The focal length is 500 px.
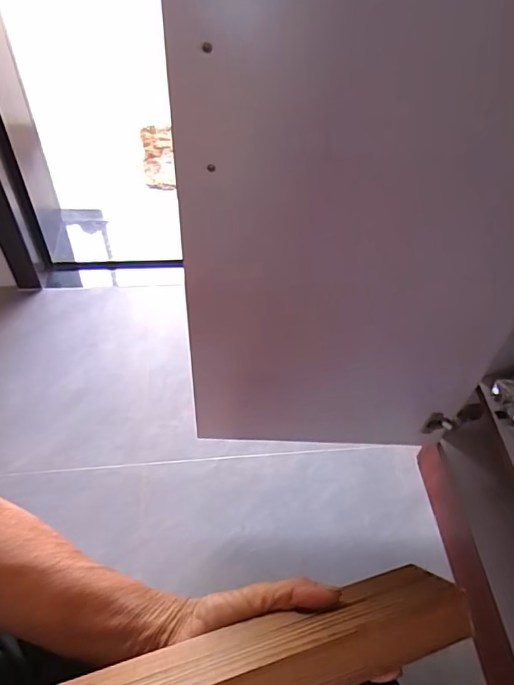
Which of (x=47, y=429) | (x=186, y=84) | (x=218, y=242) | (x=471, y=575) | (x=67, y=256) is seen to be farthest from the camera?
(x=67, y=256)

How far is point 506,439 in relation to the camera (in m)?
0.645

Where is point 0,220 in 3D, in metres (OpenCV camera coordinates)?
(-0.504, -0.237, 1.028)

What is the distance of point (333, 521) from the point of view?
0.836 m

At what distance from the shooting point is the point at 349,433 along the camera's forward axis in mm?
797

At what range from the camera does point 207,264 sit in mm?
625

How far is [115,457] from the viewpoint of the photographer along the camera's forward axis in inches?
34.78

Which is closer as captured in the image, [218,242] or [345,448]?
[218,242]

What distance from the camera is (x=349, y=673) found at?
26.9cm

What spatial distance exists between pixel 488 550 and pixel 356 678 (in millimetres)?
544

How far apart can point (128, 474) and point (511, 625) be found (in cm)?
61.9

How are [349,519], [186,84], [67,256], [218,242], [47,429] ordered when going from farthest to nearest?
[67,256] → [47,429] → [349,519] → [218,242] → [186,84]

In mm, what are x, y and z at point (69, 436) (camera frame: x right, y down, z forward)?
(-338, 174, 920)

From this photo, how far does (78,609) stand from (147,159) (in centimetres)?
156.1

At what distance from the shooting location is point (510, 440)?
2.104 feet

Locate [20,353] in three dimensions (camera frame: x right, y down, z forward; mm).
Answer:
(-475, 26, 1036)

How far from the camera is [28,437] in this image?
0.917 meters

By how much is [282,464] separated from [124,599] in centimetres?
59.1

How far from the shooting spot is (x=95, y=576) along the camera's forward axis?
32.2 centimetres

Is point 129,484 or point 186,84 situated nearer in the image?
point 186,84

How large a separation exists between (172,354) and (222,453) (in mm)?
255

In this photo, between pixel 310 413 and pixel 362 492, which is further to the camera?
pixel 362 492

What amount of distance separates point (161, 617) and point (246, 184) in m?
0.402
